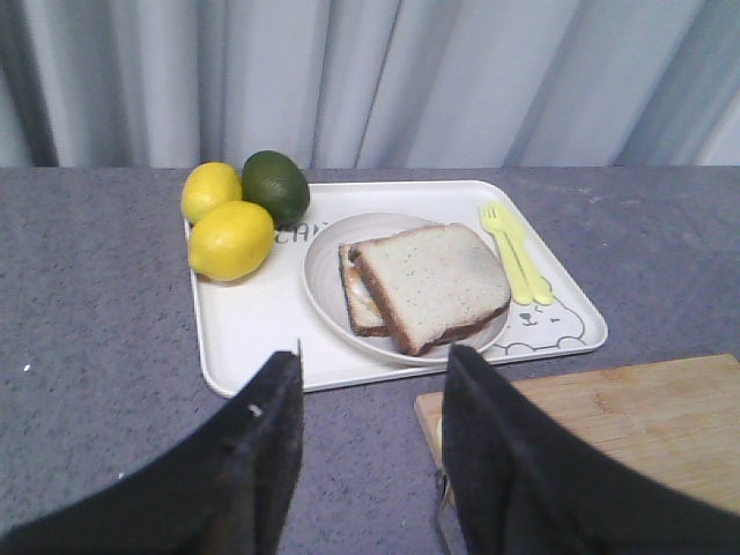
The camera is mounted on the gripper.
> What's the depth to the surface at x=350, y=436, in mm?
About 422 millimetres from the camera.
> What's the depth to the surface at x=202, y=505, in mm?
About 65 millimetres from the camera.
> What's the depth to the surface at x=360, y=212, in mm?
About 632 millimetres from the camera.
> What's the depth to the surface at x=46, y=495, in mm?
About 356 millimetres from the camera.
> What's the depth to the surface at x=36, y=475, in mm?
About 363 millimetres from the camera.
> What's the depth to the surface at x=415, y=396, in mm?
About 462 millimetres from the camera.
